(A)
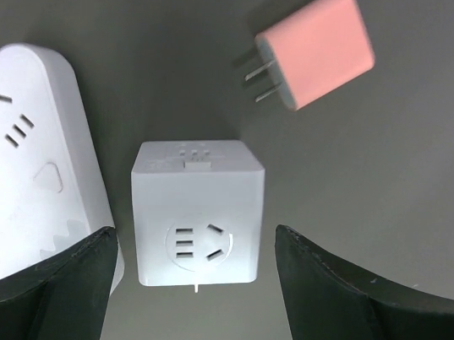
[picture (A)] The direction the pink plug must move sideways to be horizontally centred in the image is left.
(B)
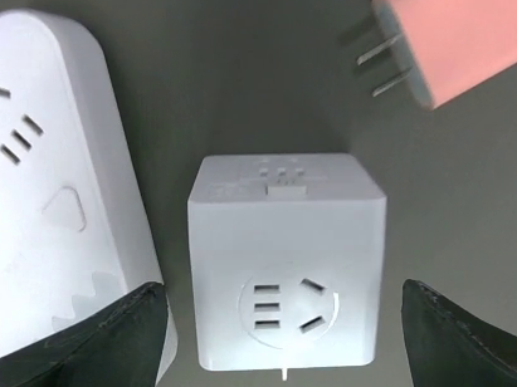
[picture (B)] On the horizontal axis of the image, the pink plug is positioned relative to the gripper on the right.
